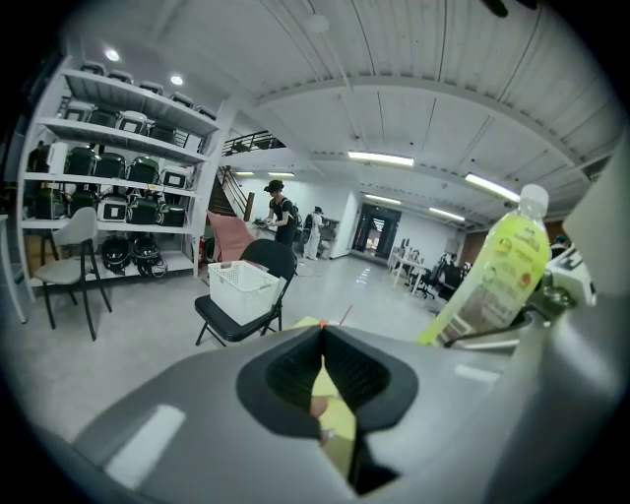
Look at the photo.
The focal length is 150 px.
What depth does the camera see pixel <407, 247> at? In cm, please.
Approximately 316.1 centimeters.
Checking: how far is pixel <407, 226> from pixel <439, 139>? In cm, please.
Approximately 341.5 centimeters.
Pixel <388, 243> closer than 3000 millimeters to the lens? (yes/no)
No.
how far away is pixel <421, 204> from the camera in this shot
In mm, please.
Approximately 4174 millimeters.
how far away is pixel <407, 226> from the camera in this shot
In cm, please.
Approximately 470.1 centimeters.
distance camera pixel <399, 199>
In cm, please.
Approximately 445.6 centimeters.
